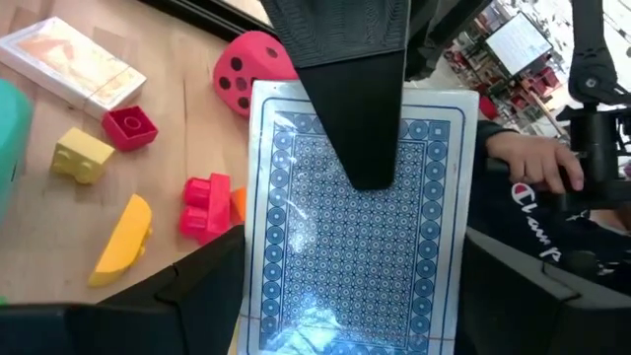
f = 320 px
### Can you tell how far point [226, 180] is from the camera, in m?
roughly 0.310m

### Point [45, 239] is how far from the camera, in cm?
roughly 22.2cm

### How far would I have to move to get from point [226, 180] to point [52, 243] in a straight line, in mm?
roughly 139mm

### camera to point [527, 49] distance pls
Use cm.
roughly 377.5cm

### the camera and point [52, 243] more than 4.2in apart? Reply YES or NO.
YES

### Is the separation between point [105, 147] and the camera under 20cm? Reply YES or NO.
NO

